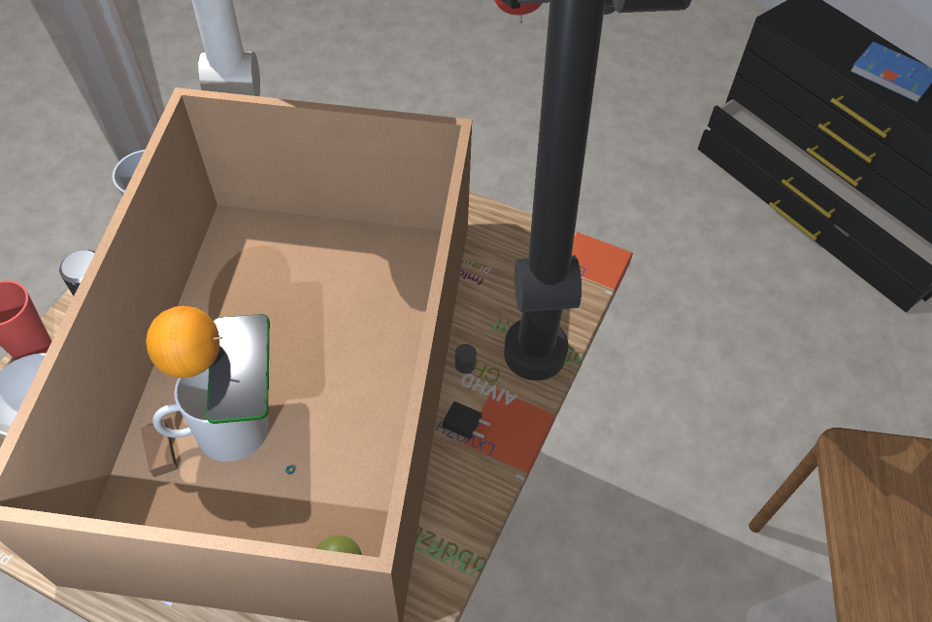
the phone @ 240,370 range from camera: 993 mm.
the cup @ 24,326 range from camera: 1058 mm.
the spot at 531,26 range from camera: 2970 mm.
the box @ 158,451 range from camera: 1034 mm.
